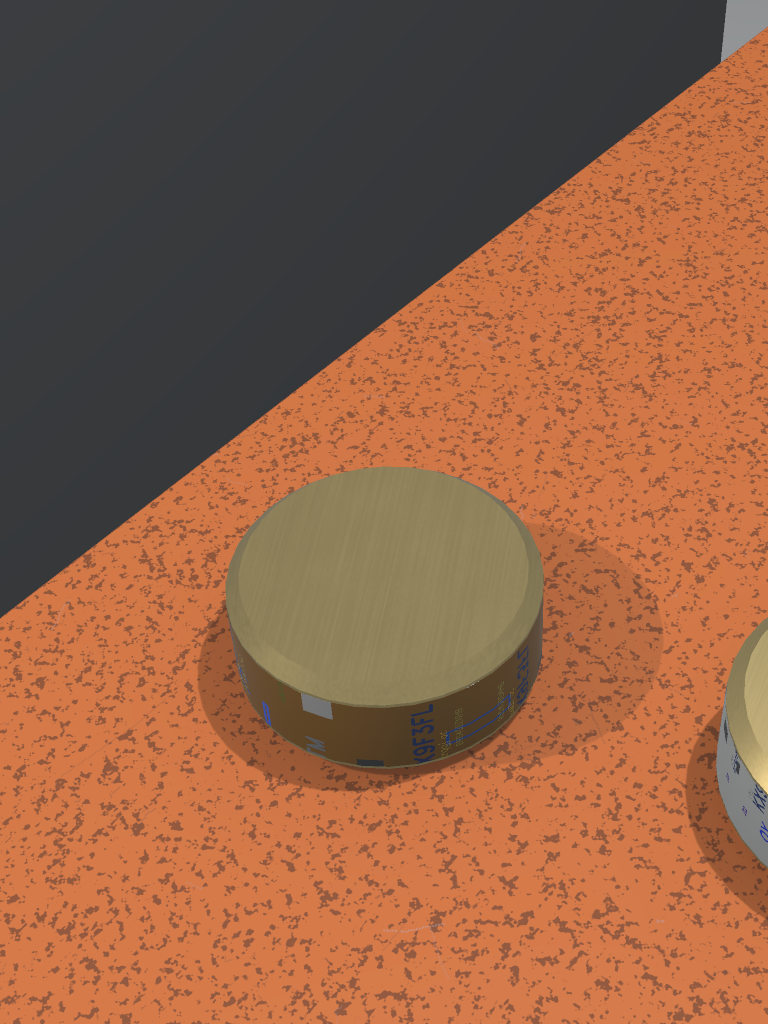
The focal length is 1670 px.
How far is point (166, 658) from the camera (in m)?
0.47
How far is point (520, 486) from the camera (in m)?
0.51
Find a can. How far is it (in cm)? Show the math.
Location: (386, 616)
Edge pixels: (228, 618), (542, 618)
Size in pixels = 542 − 228 = 314 px
True size ≈ 8.2 cm
Depth = focal length × true size / size in pixels = 1670 × 8.2 / 314 = 43.6 cm
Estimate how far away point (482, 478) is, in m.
0.51
